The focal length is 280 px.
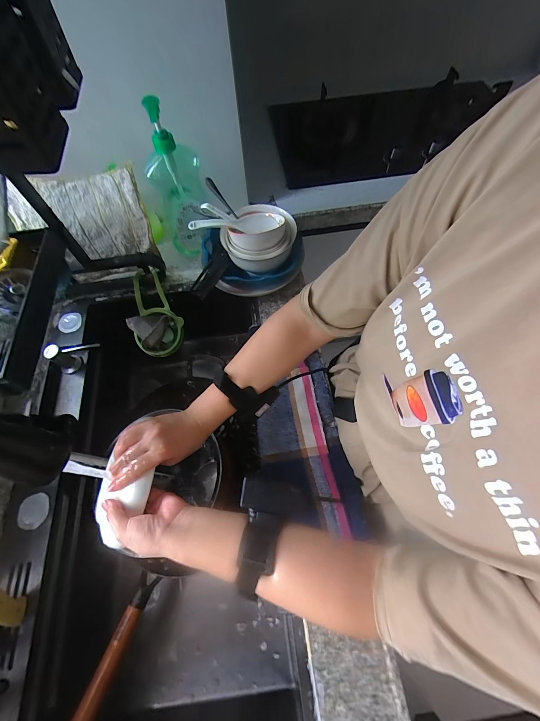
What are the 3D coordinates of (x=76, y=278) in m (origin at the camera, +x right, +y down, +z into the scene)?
(-0.425, -0.180, 0.627)

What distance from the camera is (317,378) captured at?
526mm

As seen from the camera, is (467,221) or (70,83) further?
(70,83)

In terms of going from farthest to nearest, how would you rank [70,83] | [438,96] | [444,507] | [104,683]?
[438,96]
[104,683]
[70,83]
[444,507]

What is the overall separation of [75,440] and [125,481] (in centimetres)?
20.9

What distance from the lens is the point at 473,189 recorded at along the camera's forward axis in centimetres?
18.5

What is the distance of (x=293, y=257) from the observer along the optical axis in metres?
0.57

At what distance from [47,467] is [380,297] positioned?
34.3 cm

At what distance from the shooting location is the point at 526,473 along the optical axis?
0.17m

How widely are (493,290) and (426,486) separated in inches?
5.88

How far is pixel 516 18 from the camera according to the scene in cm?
85.6

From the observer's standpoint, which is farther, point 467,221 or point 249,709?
point 249,709

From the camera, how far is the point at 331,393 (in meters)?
0.51

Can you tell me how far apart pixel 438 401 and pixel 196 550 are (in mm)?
269

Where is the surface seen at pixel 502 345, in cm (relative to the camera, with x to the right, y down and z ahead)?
(15.0, -1.0, 18.4)

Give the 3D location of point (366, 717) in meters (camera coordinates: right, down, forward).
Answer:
(0.118, 0.436, 0.347)

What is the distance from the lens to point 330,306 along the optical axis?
29.9 cm

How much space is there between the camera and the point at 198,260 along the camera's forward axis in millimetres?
669

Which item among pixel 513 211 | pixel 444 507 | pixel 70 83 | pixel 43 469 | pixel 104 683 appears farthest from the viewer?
pixel 104 683

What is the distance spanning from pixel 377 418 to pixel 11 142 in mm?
399

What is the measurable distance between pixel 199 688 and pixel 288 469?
1.374ft

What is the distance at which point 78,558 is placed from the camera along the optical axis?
51.0cm

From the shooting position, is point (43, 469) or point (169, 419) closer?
point (43, 469)
